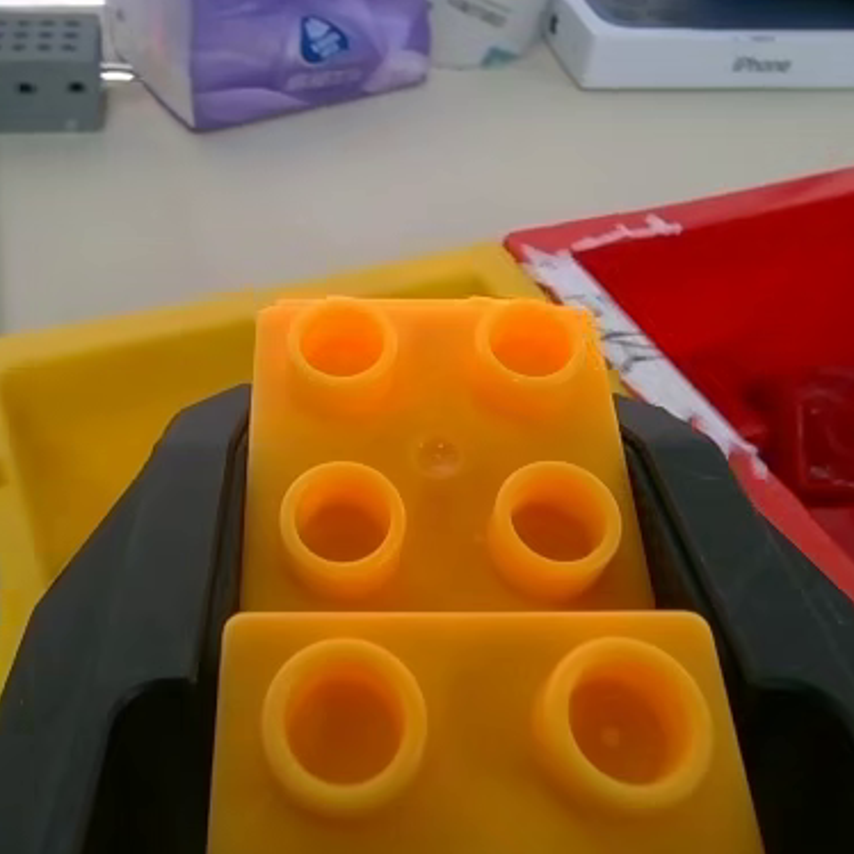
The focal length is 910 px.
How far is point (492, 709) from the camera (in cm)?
6.2
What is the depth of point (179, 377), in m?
0.182
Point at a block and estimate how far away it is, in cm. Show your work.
Pixel: (441, 460)
Endpoints: (250, 454), (622, 454)
Apparent size = 622 - 250 = 372 px
Actual size ≈ 3.3 cm
Depth = focal length * actual size / apparent size = 910 * 3.3 / 372 = 8.1 cm
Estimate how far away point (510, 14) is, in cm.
43.7
